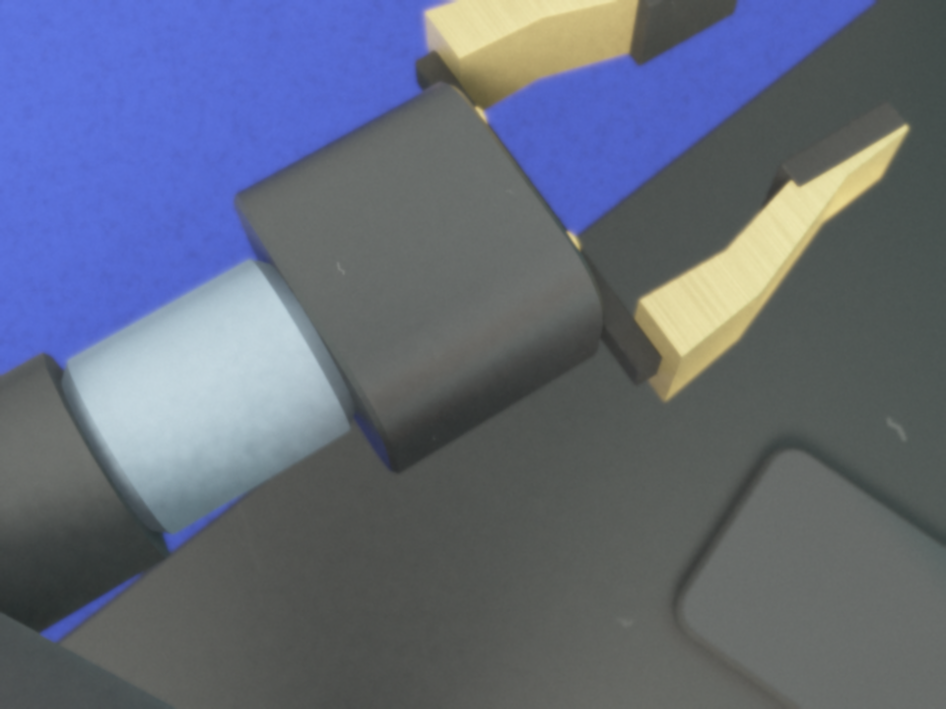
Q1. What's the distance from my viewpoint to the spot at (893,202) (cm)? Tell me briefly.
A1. About 46.6 centimetres from the camera.

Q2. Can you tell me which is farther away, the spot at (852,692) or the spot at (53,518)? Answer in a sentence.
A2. The more distant is the spot at (852,692).

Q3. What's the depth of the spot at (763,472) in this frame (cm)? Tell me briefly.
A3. Around 42.8 centimetres.

